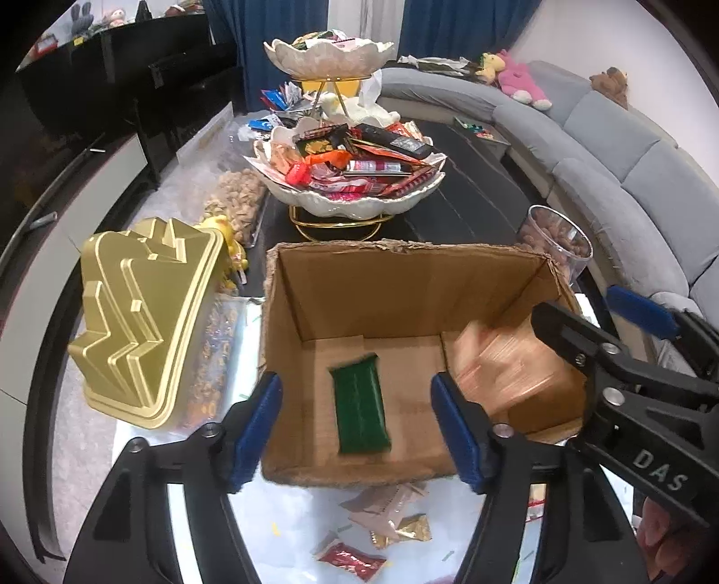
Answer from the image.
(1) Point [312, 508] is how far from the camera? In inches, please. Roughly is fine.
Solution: roughly 8 inches
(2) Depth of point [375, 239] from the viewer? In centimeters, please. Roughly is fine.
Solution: roughly 41 centimeters
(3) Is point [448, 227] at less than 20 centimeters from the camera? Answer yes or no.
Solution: no
